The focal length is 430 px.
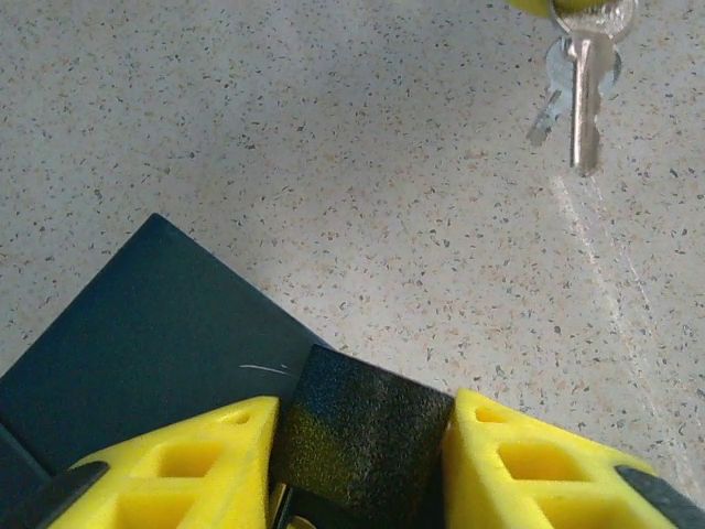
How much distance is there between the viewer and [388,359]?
0.721ft

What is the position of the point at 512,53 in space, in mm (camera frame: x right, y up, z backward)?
(98, 128, -259)

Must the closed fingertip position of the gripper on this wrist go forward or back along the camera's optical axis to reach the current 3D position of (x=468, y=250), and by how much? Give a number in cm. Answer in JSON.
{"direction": "forward", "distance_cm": 13.8}

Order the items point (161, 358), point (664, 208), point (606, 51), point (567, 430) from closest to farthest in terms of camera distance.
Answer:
point (606, 51) → point (161, 358) → point (567, 430) → point (664, 208)

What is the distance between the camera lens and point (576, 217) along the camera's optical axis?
23.1 centimetres

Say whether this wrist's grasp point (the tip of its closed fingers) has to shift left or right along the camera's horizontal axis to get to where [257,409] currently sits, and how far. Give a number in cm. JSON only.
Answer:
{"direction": "left", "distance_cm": 2.0}

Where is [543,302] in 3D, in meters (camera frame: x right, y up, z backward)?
(0.099, -0.020, -0.221)

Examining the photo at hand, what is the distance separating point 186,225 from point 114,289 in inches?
5.91

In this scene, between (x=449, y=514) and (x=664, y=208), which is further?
(x=664, y=208)

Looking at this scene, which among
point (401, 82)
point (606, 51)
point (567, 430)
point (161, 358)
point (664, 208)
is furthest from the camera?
point (401, 82)

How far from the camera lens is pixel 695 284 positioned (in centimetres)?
21.7

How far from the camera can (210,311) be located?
0.335 feet

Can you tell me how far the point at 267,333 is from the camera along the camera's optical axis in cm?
9.9

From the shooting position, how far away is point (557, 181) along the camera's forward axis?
0.237 meters

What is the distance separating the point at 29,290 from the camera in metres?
0.245

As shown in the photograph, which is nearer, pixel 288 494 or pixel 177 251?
pixel 288 494

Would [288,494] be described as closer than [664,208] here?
Yes

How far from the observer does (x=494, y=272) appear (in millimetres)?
227

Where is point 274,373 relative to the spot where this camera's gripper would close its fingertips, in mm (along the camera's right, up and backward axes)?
(-19, 10, -3)

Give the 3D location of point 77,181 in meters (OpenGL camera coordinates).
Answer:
(-0.169, 0.051, -0.261)

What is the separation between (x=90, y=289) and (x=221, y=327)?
0.118 feet

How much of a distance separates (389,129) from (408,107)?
1.9cm

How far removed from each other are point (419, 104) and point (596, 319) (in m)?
0.155

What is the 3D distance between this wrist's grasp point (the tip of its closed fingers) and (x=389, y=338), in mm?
131

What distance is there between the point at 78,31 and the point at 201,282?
0.291 m

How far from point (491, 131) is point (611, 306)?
0.378 ft

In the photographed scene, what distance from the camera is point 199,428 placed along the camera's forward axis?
75mm
